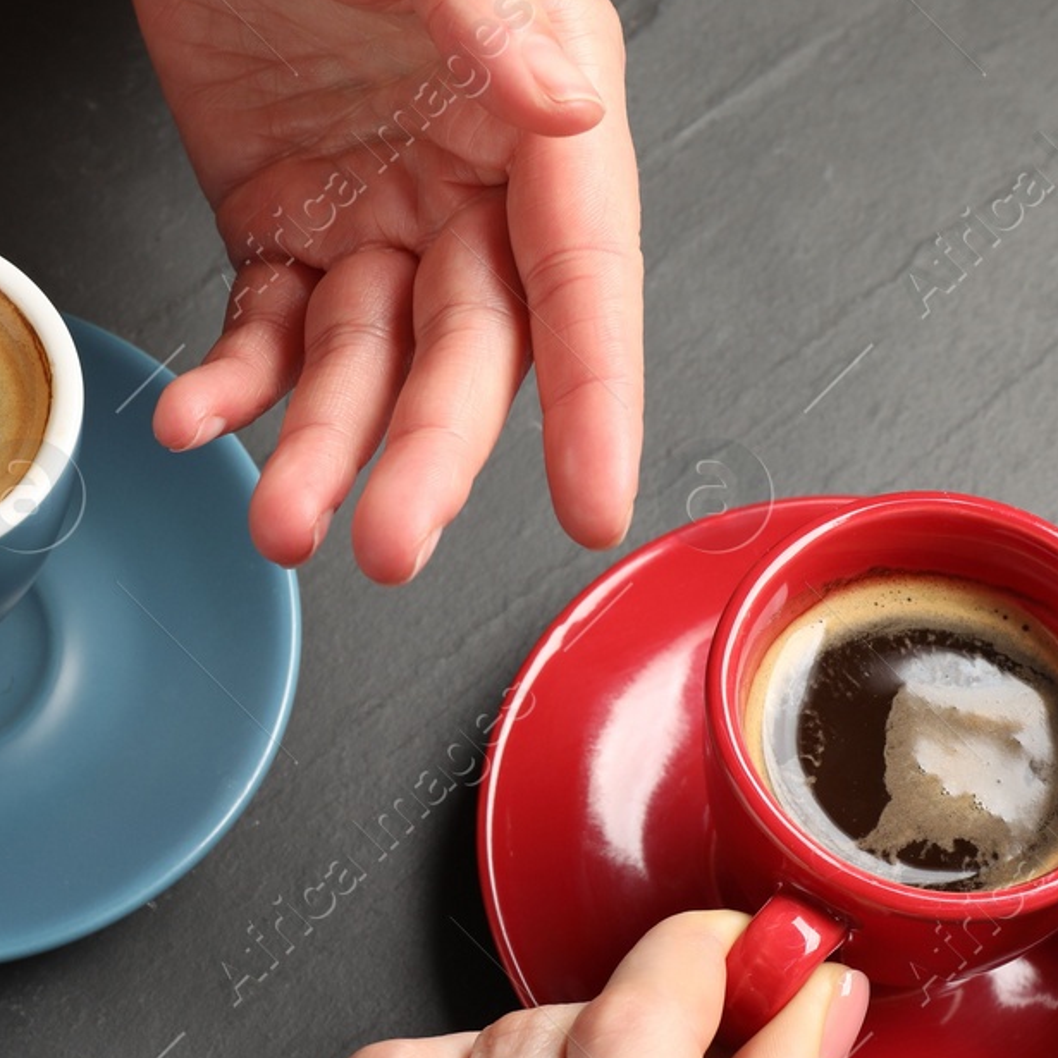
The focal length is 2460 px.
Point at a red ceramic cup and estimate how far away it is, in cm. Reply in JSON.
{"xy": [857, 895], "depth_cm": 35.2}
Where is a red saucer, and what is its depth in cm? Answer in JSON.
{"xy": [912, 1055], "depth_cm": 39.6}
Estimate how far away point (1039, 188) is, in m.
0.462
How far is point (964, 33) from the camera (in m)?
0.468
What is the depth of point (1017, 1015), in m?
0.398
